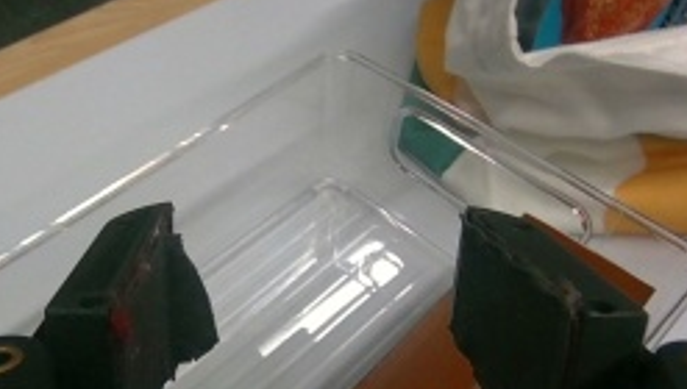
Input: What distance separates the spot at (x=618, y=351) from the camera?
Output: 7.4 centimeters
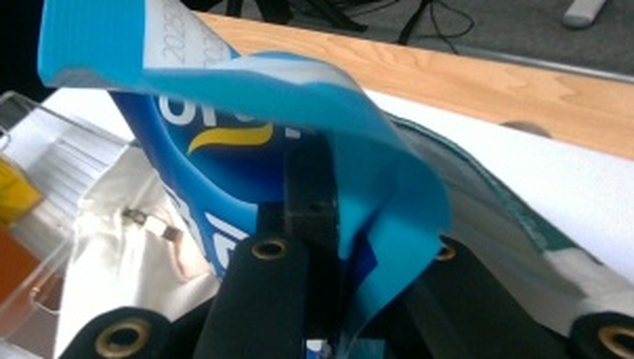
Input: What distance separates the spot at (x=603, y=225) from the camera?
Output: 28.0 centimeters
